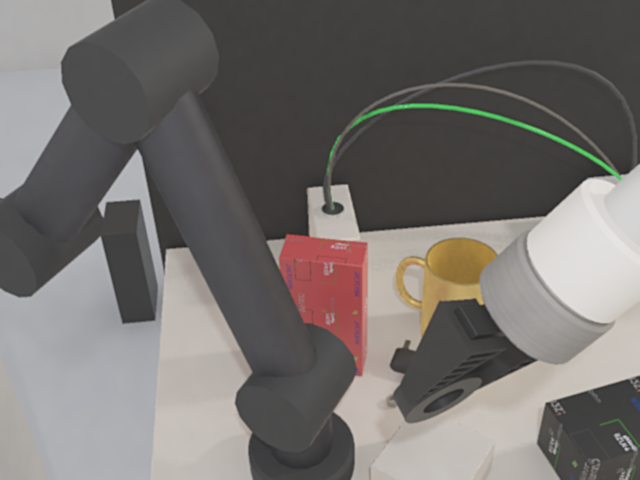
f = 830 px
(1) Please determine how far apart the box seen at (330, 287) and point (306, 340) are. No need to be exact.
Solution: 13 cm
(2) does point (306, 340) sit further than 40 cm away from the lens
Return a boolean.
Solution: True
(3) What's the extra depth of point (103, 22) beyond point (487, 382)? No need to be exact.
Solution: 283 cm
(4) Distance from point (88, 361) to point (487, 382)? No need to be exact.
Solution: 178 cm
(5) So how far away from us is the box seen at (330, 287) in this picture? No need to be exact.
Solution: 85 cm
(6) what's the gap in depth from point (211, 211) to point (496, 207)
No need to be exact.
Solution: 48 cm
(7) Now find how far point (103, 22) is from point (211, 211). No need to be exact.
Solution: 301 cm
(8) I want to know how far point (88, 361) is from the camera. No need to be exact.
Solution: 219 cm
